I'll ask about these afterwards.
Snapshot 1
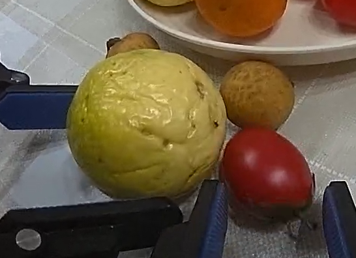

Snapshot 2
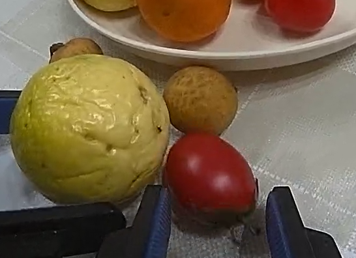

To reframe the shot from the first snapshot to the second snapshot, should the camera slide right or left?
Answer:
right
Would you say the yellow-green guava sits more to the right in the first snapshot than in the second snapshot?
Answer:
yes
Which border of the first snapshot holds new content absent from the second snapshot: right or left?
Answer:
left
